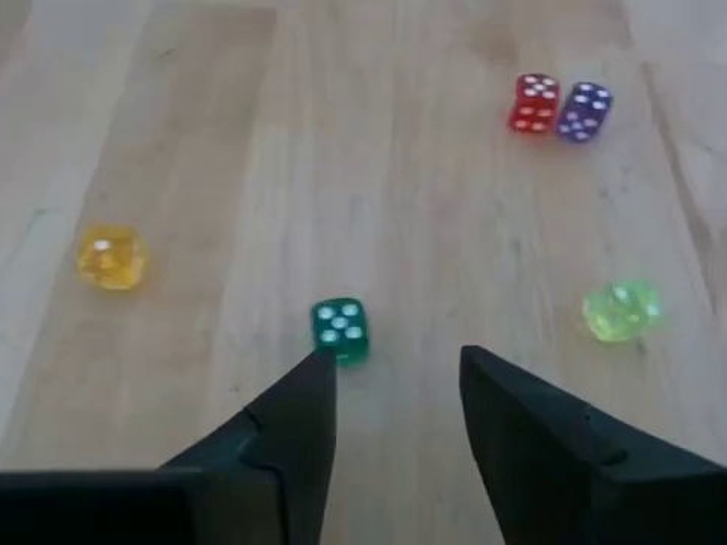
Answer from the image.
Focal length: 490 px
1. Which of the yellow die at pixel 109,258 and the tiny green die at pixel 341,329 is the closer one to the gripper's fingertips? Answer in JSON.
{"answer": "tiny green die"}
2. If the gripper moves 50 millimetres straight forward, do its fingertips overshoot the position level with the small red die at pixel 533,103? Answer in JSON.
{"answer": false}
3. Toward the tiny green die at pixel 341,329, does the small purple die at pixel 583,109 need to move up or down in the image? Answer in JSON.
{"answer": "down"}
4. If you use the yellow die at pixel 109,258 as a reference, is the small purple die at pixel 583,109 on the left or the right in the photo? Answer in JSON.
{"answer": "right"}
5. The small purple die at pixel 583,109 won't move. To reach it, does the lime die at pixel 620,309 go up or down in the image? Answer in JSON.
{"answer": "up"}
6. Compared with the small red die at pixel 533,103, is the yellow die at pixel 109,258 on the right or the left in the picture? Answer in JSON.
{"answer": "left"}
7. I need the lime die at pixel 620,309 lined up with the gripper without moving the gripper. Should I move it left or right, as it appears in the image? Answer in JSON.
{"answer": "left"}
